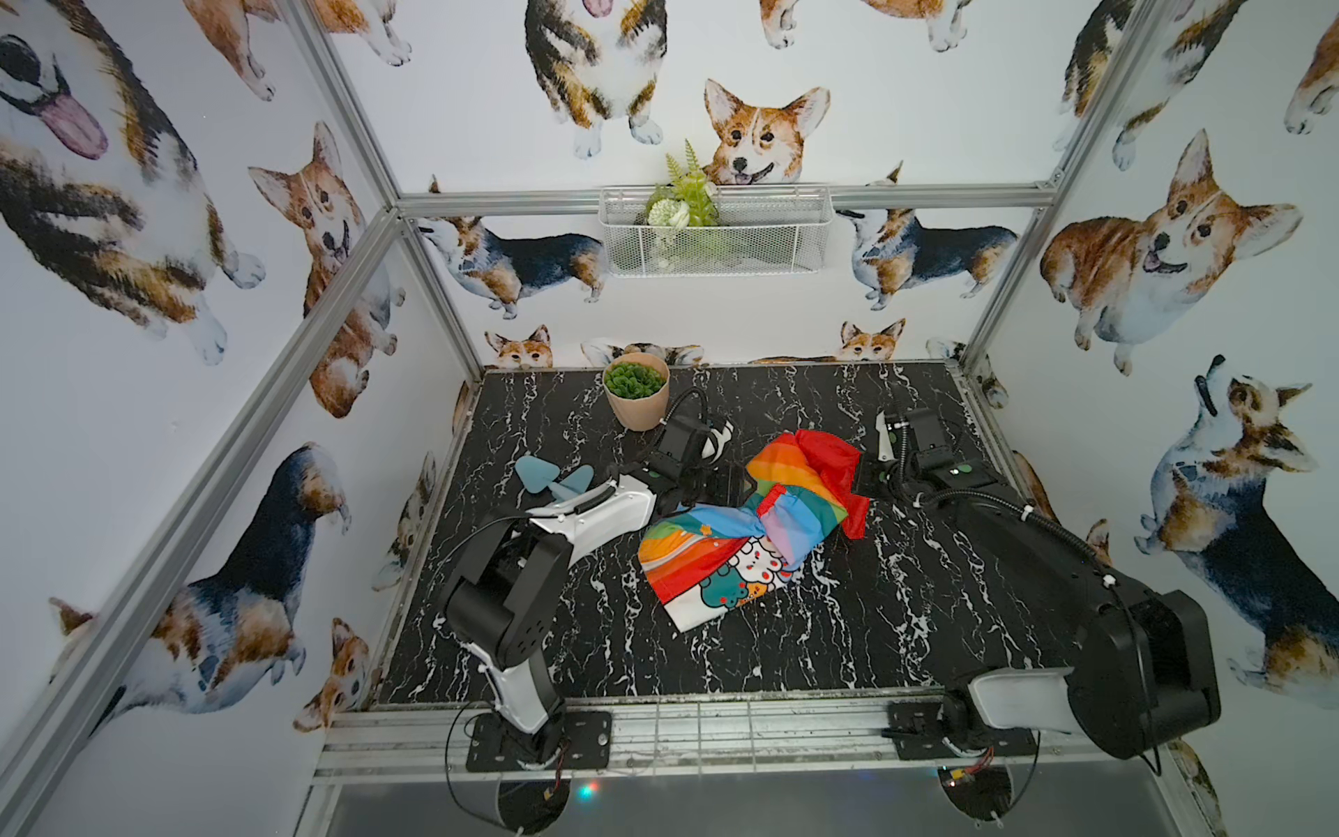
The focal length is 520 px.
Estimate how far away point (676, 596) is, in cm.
85.9
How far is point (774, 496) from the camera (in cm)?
94.1
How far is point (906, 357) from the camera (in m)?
1.28
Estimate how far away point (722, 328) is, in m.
1.23
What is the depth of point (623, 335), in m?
1.23
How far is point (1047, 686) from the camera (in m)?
0.53
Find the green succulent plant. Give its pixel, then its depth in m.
(628, 381), 1.040 m
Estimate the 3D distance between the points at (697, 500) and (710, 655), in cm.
25.4
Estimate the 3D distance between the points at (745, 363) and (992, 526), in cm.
80.3
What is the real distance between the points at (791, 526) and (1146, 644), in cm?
52.9
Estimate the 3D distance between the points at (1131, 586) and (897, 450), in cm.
28.4
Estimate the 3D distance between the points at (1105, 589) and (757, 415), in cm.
74.8
